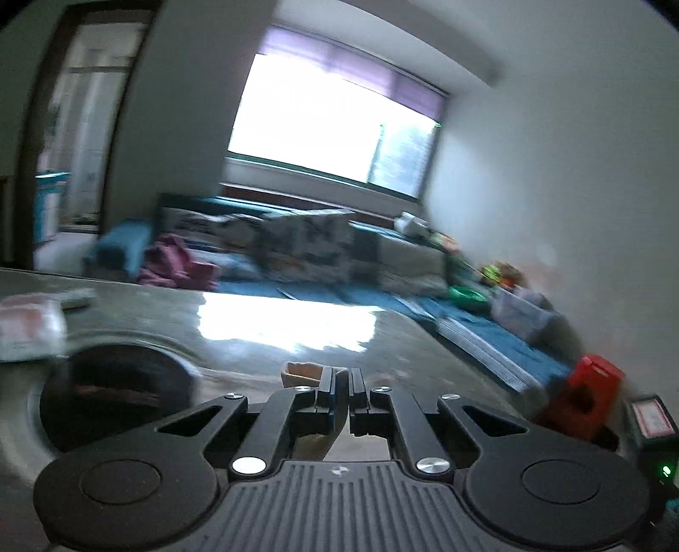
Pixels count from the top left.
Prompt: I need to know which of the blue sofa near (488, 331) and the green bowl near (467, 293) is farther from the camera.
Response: The green bowl lies farther out.

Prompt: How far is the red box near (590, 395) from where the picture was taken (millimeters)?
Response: It's 1336 mm away.

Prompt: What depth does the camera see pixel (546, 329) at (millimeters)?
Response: 1808 mm.

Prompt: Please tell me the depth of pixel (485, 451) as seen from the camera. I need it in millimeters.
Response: I'd say 62 mm.

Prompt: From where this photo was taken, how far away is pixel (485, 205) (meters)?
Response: Estimated at 2.497 m.

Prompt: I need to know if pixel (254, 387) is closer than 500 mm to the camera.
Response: yes

